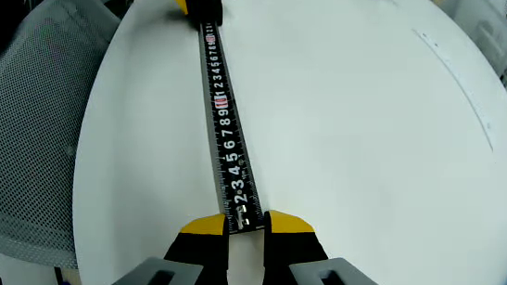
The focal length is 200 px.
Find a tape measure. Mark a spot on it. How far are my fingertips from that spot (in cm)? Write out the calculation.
Where the fingertips would meet: at (253, 205), depth ≈ 12.5 cm
Tape measure: at (235, 181), depth ≈ 12.8 cm
Forward = object depth - fingertip depth = 12.8 - 12.5 = 0.3 cm
Right of the fingertips ≈ -1.2 cm
Down from the fingertips ≈ -1.7 cm
Total distance = sqrt(forward^2 + right^2 + down^2) = sqrt(0.3^2 + (-1.2)^2 + (-1.7)^2) = 2.1 cm
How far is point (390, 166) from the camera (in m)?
0.134
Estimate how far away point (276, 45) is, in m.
0.216
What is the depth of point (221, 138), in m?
0.148
